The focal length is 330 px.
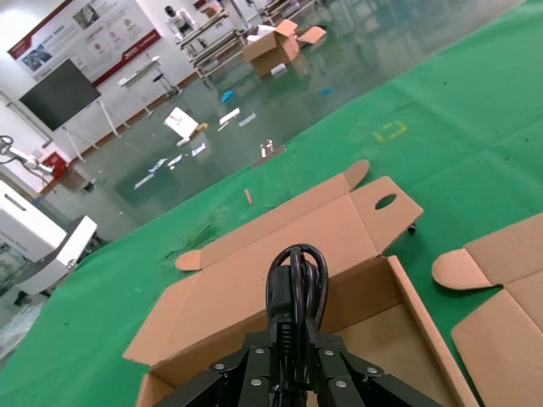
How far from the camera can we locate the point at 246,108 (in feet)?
12.21

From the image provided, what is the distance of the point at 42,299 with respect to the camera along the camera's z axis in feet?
8.79

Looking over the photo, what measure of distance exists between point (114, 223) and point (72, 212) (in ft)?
6.08

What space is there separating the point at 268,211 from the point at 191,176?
2695mm

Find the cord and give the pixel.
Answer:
[294, 281]

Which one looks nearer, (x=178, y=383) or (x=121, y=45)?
(x=178, y=383)

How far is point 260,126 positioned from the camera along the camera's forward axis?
307.1 cm

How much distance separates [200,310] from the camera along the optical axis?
346 mm

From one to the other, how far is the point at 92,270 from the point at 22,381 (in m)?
0.23

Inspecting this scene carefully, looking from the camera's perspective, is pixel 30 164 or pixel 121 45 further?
pixel 121 45

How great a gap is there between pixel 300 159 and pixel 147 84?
8.19m

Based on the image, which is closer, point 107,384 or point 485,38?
point 107,384

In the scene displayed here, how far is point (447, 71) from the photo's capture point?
49.9cm

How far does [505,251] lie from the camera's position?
0.834ft

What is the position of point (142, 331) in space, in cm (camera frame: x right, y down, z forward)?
(-14.7, 14.1, 37.1)

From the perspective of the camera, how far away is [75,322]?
22.31 inches

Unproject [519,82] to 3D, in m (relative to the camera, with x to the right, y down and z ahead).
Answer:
(0.294, -0.147, 0.392)

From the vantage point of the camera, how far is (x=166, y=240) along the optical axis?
603mm
